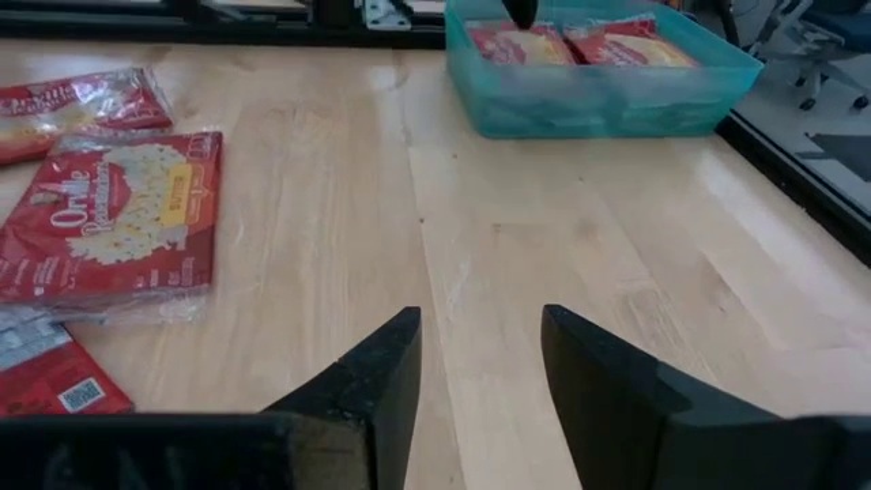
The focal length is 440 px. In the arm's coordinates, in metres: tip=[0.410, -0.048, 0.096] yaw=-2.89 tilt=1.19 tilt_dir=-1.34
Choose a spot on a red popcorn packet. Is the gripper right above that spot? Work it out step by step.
Red popcorn packet: pixel (113, 100)
Going straight down, the gripper lands at: (447, 481)
Error right in the image ≈ -0.267 m
Error up in the image ≈ 0.267 m
Image right, in the arm's axes = (cos(yaw), sin(yaw)) = (cos(-2.89), sin(-2.89)) = (-0.969, -0.249)
Image up, in the arm's axes = (-sin(yaw), cos(yaw)) = (0.249, -0.969)
Move = error right · image right + error up · image up = -0.267 · (-0.969, -0.249) + 0.267 · (0.249, -0.969) = (0.325, -0.192) m
New position = tip + move = (0.410, -0.048) + (0.325, -0.192) = (0.735, -0.240) m
Distance to move = √(0.325² + (-0.192)²) = 0.377 m
Lined up (within 0.02 m)? 0.377 ≥ 0.02, so no
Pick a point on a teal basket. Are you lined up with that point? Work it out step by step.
Teal basket: pixel (546, 101)
Going straight down, the gripper lands at: (447, 481)
Error right in the image ≈ 0.077 m
Error up in the image ≈ 0.262 m
Image right, in the arm's axes = (cos(yaw), sin(yaw)) = (cos(-2.89), sin(-2.89)) = (-0.969, -0.249)
Image up, in the arm's axes = (-sin(yaw), cos(yaw)) = (0.249, -0.969)
Move = error right · image right + error up · image up = 0.077 · (-0.969, -0.249) + 0.262 · (0.249, -0.969) = (-0.009, -0.273) m
New position = tip + move = (0.410, -0.048) + (-0.009, -0.273) = (0.401, -0.321) m
Distance to move = √((-0.009)² + (-0.273)²) = 0.273 m
Lined up (within 0.02 m)? 0.273 ≥ 0.02, so no
